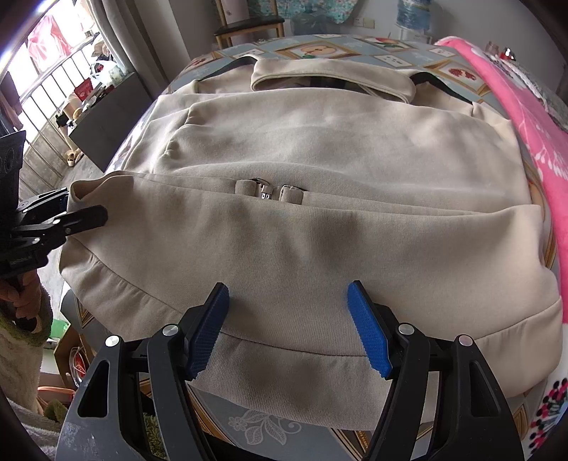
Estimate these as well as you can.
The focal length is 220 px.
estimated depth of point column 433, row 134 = 15 centimeters.
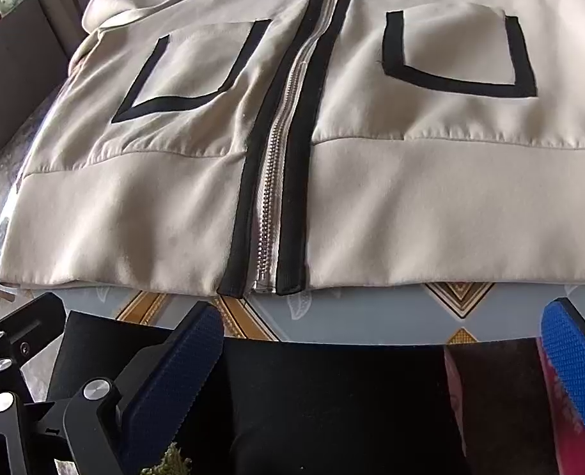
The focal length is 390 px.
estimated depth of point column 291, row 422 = 21 centimeters.
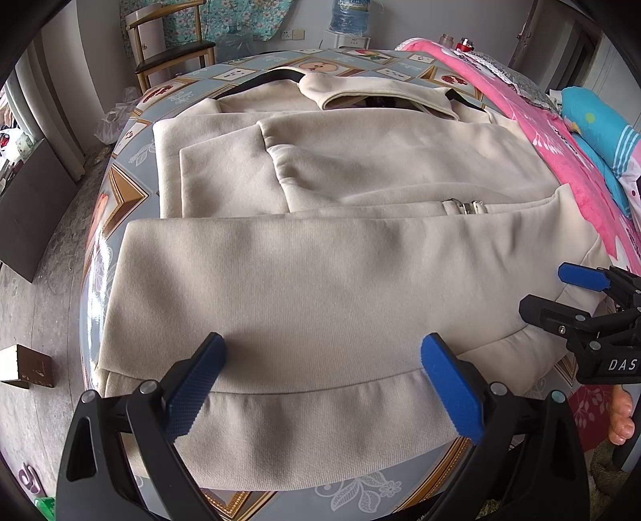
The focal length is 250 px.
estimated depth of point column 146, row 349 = 9 centimeters.
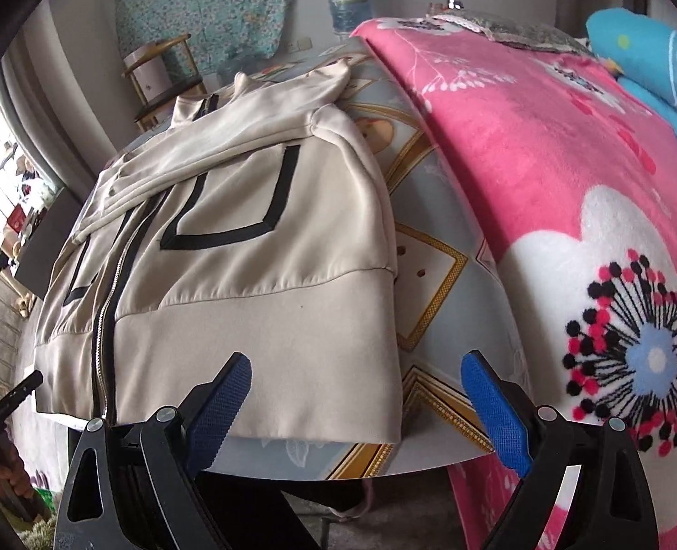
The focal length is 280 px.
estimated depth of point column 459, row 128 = 23 centimeters.
